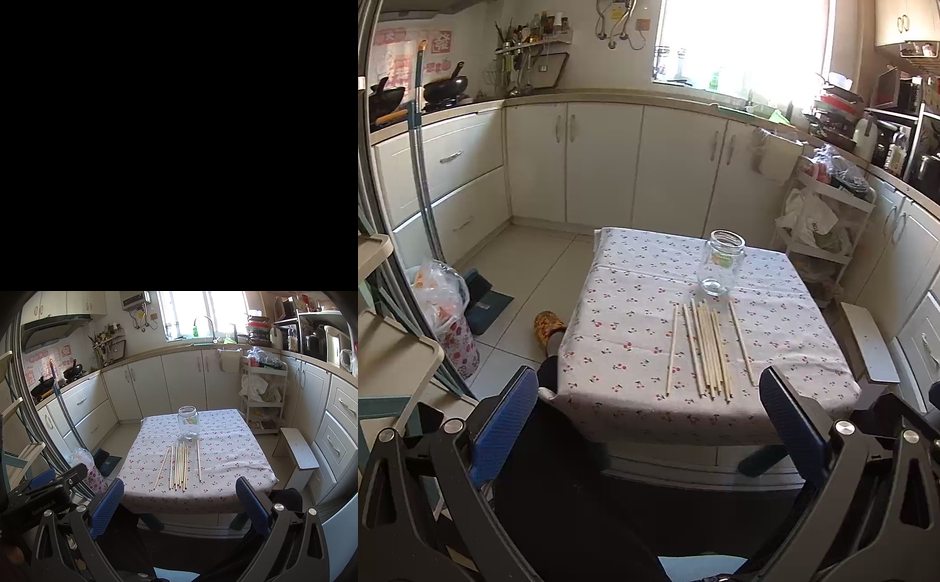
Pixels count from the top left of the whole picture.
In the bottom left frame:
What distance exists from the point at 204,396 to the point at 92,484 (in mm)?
1222

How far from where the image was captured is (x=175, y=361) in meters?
1.11

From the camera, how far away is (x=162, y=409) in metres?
1.46

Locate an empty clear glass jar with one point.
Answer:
(188, 422)

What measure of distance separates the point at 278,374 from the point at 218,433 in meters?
0.78

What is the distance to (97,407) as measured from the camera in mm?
1288

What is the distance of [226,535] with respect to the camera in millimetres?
576

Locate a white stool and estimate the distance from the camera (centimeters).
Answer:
(297, 452), 58.5 centimeters

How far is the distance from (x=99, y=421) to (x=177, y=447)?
1223mm

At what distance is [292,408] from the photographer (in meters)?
0.83

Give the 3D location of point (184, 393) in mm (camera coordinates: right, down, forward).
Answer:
(43, -463, 1303)

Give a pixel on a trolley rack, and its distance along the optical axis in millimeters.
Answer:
(262, 396), 912 millimeters

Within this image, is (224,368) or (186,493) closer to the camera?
(186,493)

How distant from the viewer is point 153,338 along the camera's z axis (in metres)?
1.40

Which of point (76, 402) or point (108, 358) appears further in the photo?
point (108, 358)

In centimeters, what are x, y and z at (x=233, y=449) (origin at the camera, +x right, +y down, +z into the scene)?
(19.3, 3.1, 47.6)

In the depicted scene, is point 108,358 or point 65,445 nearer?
point 65,445

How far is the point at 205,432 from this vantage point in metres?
0.58

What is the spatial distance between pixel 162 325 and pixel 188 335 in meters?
0.36

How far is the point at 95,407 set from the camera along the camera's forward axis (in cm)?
126.7

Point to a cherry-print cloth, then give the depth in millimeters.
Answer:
[228, 452], 469 millimeters
